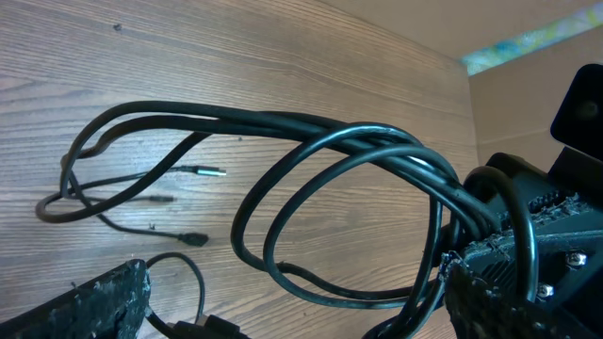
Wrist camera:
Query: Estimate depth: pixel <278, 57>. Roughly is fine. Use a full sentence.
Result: Relative to the camera, pixel <278, 57> sits at a depth of 54 cm.
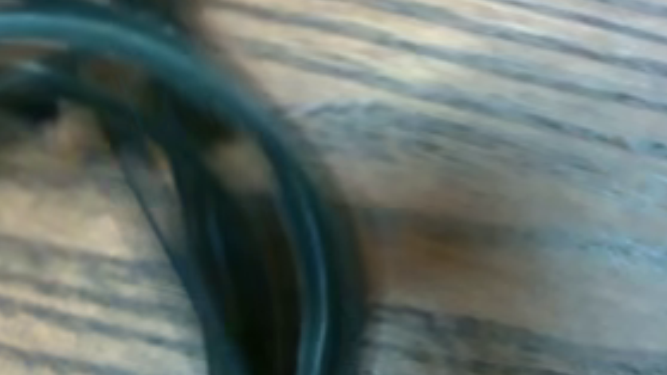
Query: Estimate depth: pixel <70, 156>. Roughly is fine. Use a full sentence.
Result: Relative to the camera, pixel <70, 156> sits at a depth of 11 cm.
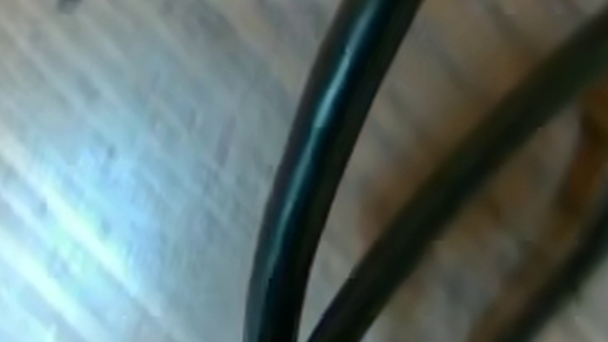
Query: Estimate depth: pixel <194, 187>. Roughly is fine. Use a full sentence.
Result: Relative to the camera, pixel <194, 187> sits at a depth of 12 cm.
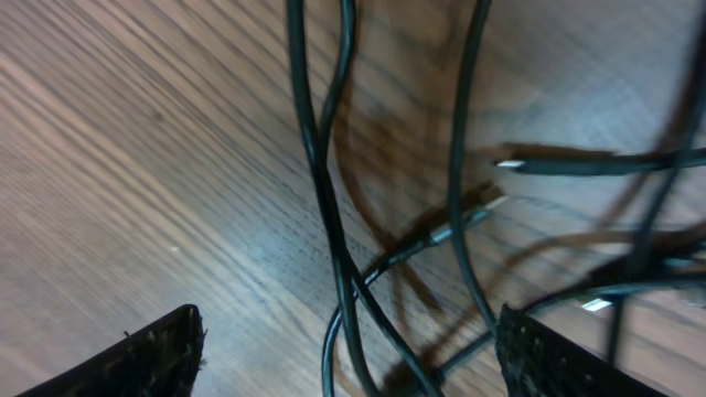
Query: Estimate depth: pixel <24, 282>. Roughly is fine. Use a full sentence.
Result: Relative to the camera, pixel <24, 282> sits at a depth of 20 cm.
